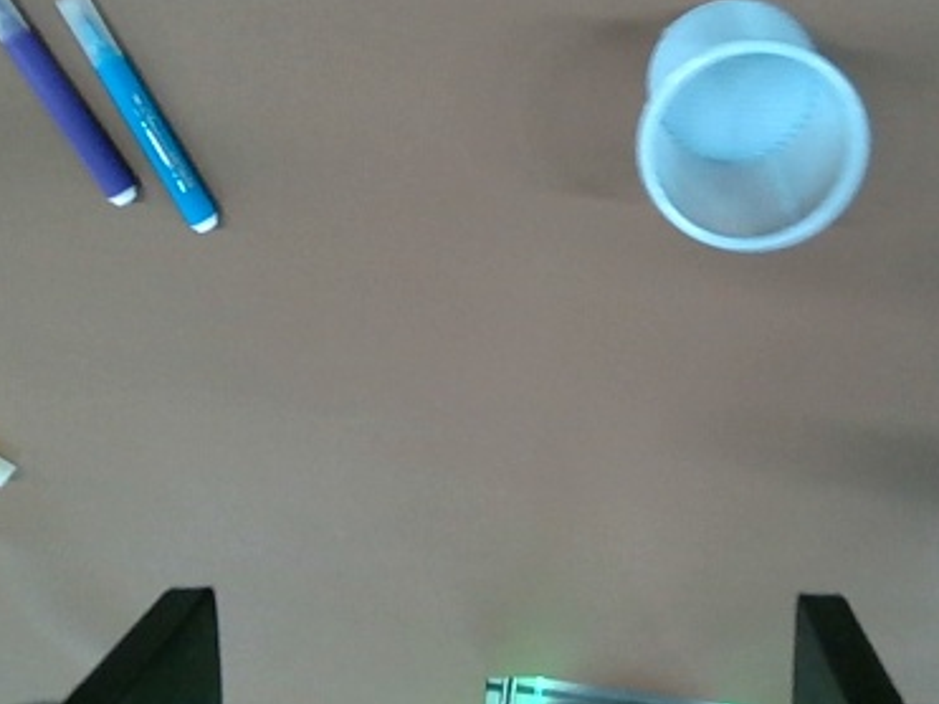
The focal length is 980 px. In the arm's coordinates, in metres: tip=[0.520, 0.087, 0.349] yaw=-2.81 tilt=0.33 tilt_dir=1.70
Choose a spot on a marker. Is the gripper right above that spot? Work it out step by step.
Marker: pixel (24, 44)
Going straight down, the gripper lands at: (601, 77)
Gap right in the picture: about -0.286 m
Gap up in the picture: about 0.018 m
Picture right, in the arm's axes = (cos(yaw), sin(yaw)) = (cos(-2.81), sin(-2.81)) = (-0.946, -0.326)
Picture up, in the arm's axes = (-sin(yaw), cos(yaw)) = (0.326, -0.946)
Move = gap right * picture right + gap up * picture up = -0.286 * (-0.946, -0.326) + 0.018 * (0.326, -0.946) = (0.276, 0.076) m
Goal = tip + move = (0.520, 0.087) + (0.276, 0.076) = (0.796, 0.163) m
Length of the move = sqrt(0.276^2 + 0.076^2) = 0.286 m
Lined up (within 0.02 m)? 0.286 >= 0.02, so no
